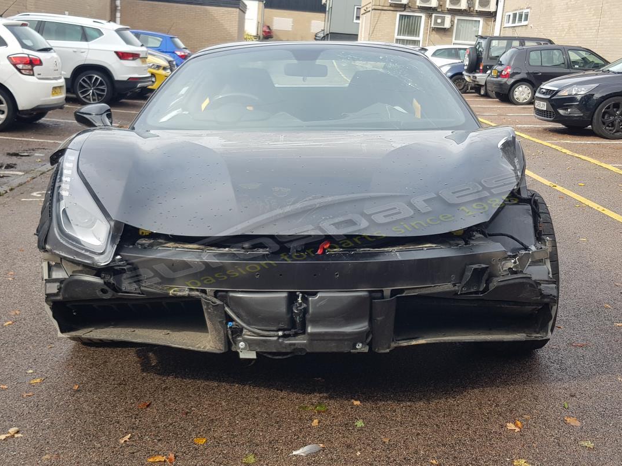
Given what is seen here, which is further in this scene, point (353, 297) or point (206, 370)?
point (206, 370)

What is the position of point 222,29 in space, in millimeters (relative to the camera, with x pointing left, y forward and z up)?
(5321, 42489, 12232)

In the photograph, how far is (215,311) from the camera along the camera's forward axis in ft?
9.21

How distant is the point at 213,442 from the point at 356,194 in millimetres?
1162

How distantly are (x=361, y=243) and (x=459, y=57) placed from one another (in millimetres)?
24469

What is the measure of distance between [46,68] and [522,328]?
34.3 feet

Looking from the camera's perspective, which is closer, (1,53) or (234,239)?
(234,239)

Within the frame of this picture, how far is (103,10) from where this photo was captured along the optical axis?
3401 cm

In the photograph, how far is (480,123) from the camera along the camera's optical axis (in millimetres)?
3992

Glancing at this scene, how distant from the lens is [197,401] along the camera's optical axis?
10.4ft

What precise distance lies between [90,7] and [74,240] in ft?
103

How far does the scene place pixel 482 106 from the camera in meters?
19.8

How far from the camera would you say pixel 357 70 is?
4391 mm

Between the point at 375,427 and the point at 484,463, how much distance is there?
476 mm

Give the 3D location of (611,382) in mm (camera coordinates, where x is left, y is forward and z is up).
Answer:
(-1449, 3419, -724)

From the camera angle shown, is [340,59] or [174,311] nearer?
[174,311]

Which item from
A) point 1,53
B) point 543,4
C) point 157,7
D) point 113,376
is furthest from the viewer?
point 157,7

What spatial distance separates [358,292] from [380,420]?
653 millimetres

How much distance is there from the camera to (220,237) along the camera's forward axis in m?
2.77

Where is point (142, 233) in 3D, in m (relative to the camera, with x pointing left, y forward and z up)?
(0.69, 2.91, 0.00)

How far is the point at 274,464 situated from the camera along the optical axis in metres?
2.69

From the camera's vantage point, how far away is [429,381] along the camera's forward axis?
3.41m

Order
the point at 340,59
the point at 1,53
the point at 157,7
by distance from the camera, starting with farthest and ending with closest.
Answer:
the point at 157,7 > the point at 1,53 > the point at 340,59
